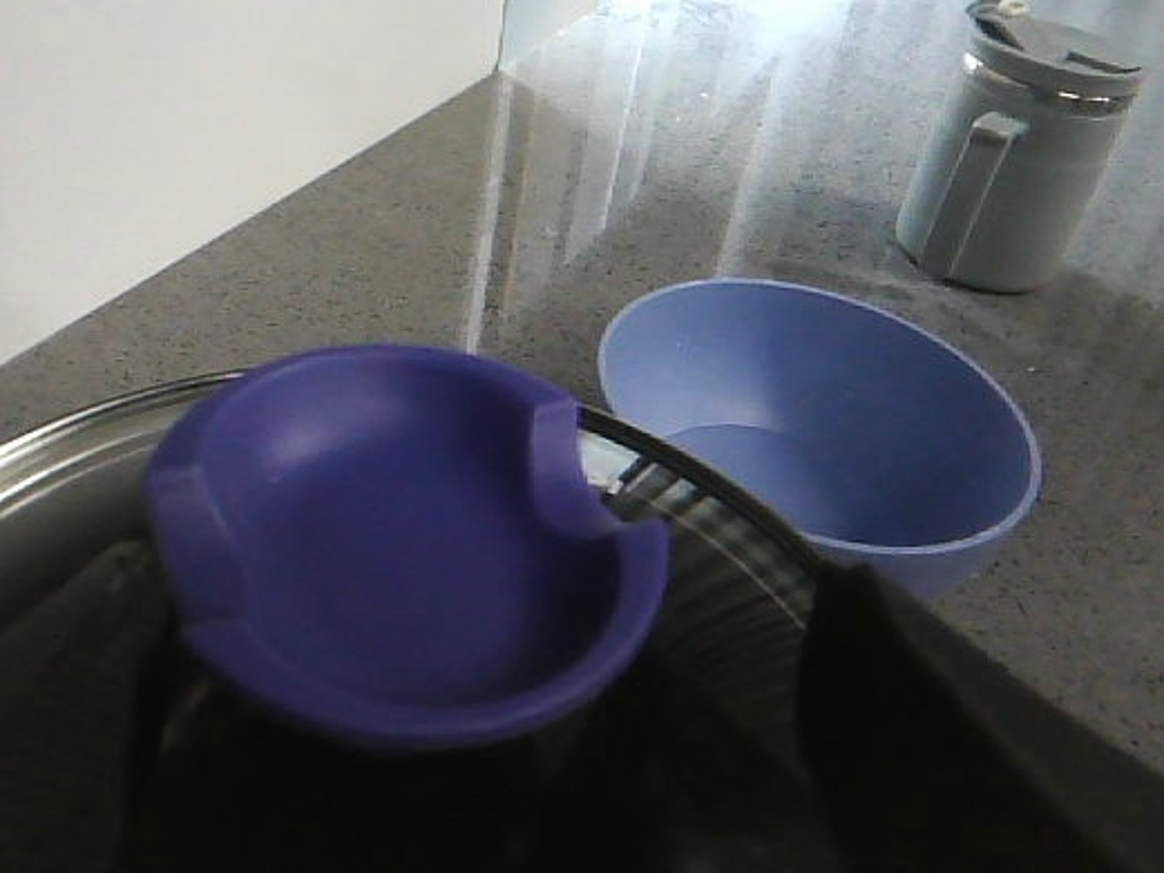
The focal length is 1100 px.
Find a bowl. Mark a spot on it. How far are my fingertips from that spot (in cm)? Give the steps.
Where the fingertips would meet: pixel (495, 632), depth ≈ 11.6 cm
Bowl: pixel (401, 565), depth ≈ 13.0 cm
Forward = object depth - fingertip depth = 13.0 - 11.6 = 1.4 cm
Right of the fingertips ≈ -1.1 cm
Down from the fingertips ≈ -0.4 cm
Total distance = √(forward² + right² + down²) = √(1.4² + (-1.1)² + (-0.4)²) = 1.8 cm
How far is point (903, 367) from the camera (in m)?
0.423
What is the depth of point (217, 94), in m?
0.492
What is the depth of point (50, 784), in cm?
8.6
